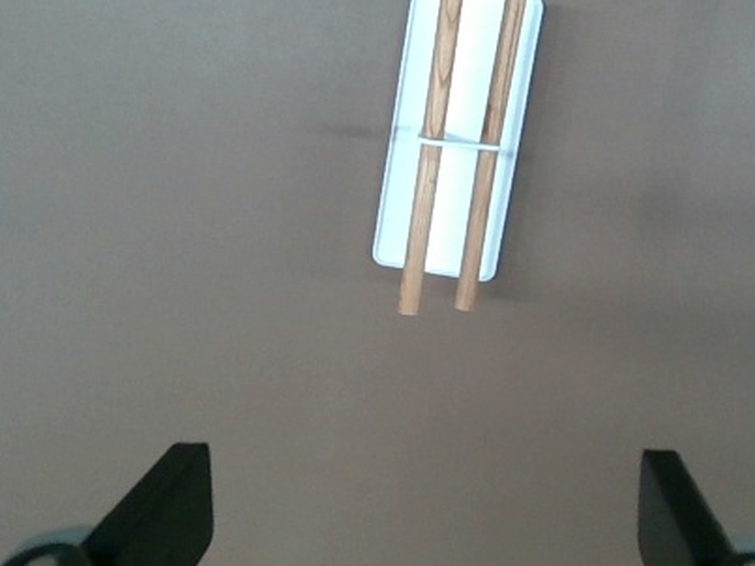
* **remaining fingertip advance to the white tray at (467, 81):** 40.6cm
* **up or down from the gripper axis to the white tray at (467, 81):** up
